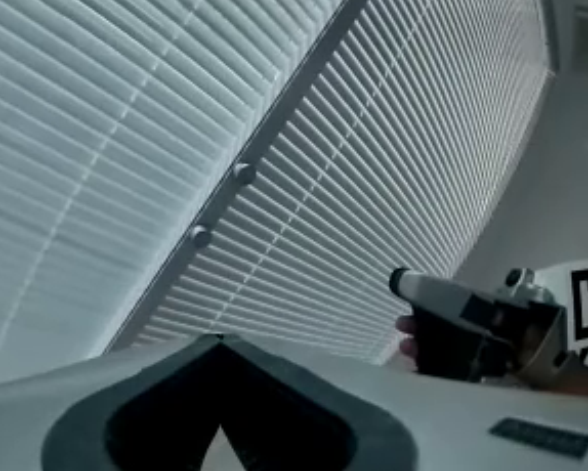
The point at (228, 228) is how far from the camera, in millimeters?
~477 mm
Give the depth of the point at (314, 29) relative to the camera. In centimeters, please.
~39.6 cm
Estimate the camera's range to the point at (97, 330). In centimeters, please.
~42.4 cm
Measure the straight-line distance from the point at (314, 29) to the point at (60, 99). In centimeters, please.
~35.8 cm
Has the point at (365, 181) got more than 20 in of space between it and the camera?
yes
